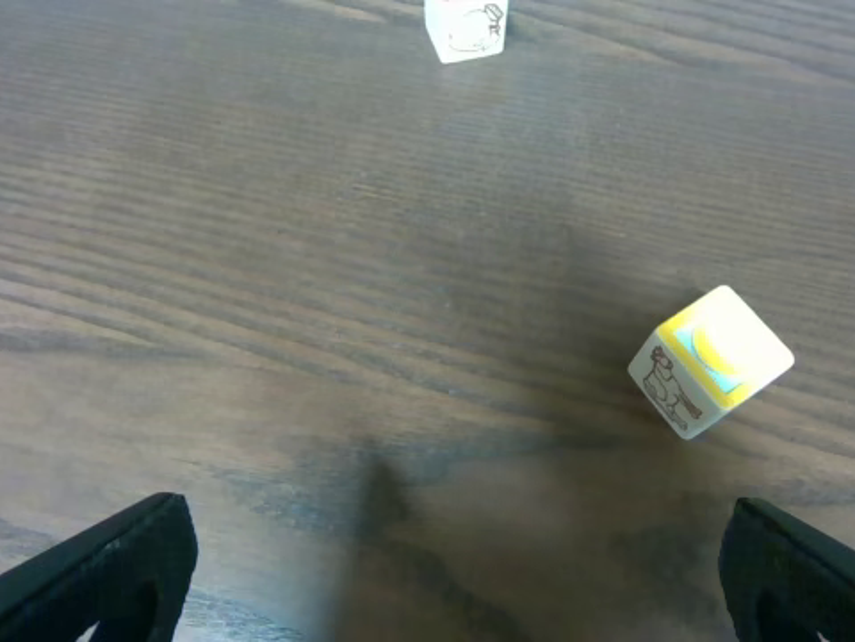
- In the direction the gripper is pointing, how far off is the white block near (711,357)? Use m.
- 0.071 m
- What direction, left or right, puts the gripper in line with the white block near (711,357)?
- right
